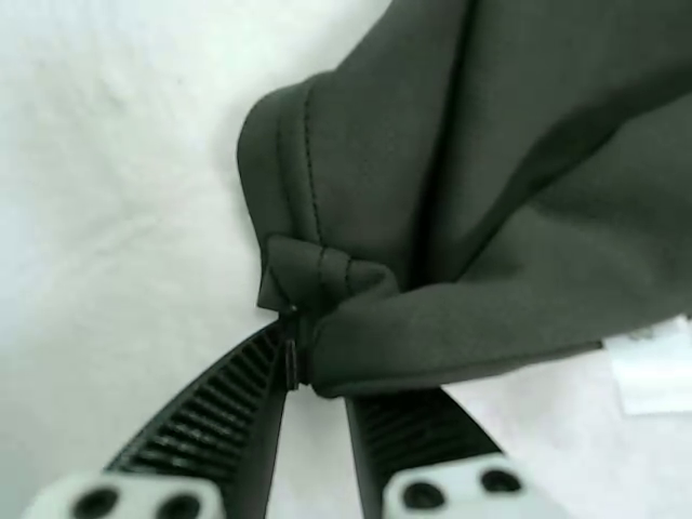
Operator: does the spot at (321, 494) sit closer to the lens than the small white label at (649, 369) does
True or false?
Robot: false
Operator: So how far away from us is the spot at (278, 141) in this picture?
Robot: 11.5 centimeters
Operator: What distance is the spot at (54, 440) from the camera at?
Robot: 15.3 centimeters
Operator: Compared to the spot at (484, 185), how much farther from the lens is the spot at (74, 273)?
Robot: 3.4 centimeters
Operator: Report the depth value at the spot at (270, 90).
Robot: 12.5 centimeters
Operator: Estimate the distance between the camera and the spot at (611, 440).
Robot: 11.9 centimeters
